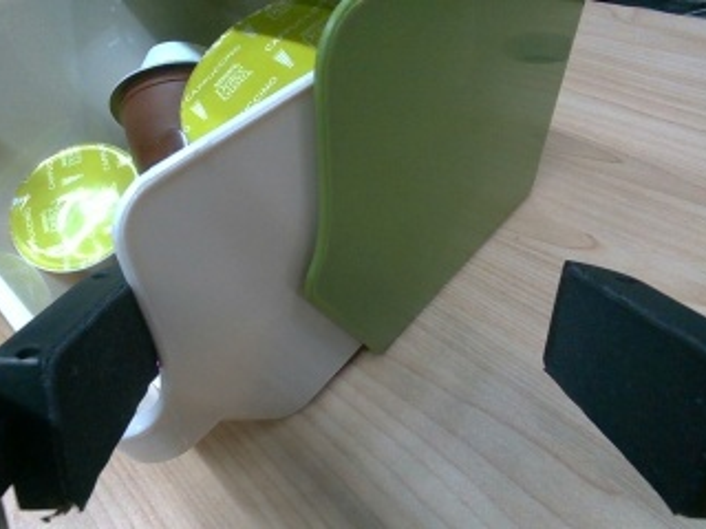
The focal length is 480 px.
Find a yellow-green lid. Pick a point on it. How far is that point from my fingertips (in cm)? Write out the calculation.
Where the fingertips would meet: at (341, 292), depth ≈ 11.2 cm
Yellow-green lid: at (62, 212), depth ≈ 16.9 cm
Ahead = object depth − fingertip depth = 16.9 − 11.2 = 5.7 cm
Right of the fingertips ≈ -9.4 cm
Down from the fingertips ≈ -2.5 cm
Distance = √(ahead² + right² + down²) = √(5.7² + (-9.4)² + (-2.5)²) = 11.3 cm
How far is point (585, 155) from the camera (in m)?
0.24
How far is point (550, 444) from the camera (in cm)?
15.1
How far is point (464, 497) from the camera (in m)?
0.14
